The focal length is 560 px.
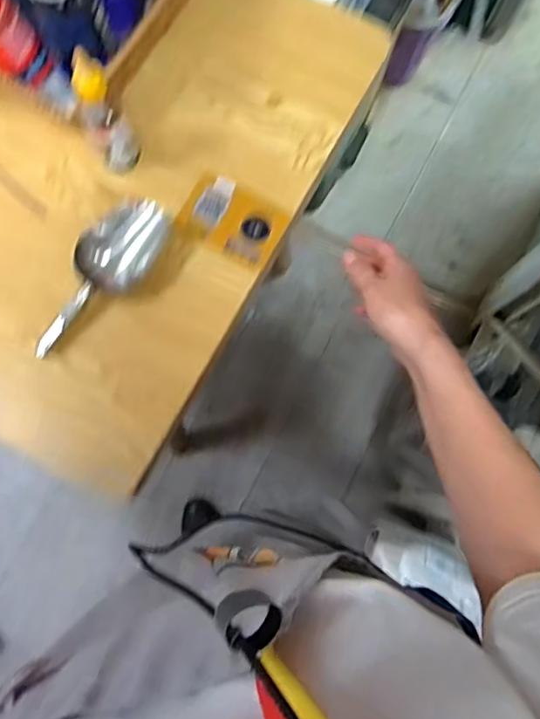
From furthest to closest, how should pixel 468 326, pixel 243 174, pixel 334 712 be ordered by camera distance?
pixel 468 326
pixel 243 174
pixel 334 712

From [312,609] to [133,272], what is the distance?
47.7 centimetres

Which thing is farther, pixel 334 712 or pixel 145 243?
pixel 145 243

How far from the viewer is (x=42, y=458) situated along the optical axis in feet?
2.10

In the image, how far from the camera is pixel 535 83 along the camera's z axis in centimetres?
170.9

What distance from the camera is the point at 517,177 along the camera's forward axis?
5.214 feet

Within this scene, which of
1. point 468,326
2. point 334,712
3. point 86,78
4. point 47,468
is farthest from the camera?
point 468,326

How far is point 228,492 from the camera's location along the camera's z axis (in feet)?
4.61

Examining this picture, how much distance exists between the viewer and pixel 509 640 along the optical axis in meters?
0.29

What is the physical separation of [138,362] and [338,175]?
1089 mm

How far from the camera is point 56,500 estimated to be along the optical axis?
1403mm

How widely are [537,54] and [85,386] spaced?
1787mm

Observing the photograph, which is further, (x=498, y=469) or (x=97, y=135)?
(x=97, y=135)

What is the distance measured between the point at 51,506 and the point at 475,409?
1.24 m

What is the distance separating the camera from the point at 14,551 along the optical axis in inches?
54.28

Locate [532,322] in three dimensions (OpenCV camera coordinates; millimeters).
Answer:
(573, -81, 1241)

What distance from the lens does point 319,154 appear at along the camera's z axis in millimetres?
718

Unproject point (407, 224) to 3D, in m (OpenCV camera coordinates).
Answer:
(0.381, -0.373, 1.566)

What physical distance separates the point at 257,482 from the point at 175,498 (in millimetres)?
207

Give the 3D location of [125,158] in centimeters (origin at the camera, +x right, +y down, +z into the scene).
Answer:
(-17.9, -24.8, 69.0)

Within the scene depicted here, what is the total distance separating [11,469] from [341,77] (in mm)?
1210

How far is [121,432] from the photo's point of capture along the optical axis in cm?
65.1

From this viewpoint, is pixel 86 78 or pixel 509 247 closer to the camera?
pixel 86 78
